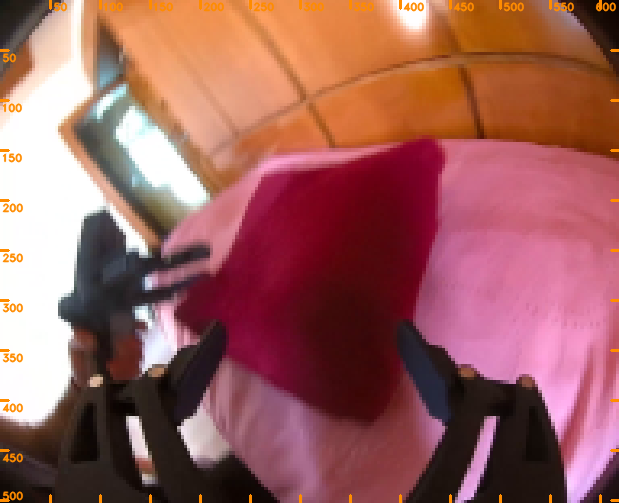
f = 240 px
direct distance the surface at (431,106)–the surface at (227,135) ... 78.8 centimetres
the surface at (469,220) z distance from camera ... 22.5 centimetres
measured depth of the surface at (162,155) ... 280.0 centimetres
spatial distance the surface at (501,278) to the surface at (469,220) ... 8.6 centimetres
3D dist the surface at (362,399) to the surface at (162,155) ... 374.3 centimetres
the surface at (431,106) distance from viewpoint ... 35.8 centimetres
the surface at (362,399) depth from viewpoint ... 16.1 centimetres
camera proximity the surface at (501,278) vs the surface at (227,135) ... the surface at (501,278)
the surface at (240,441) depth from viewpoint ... 17.7 centimetres
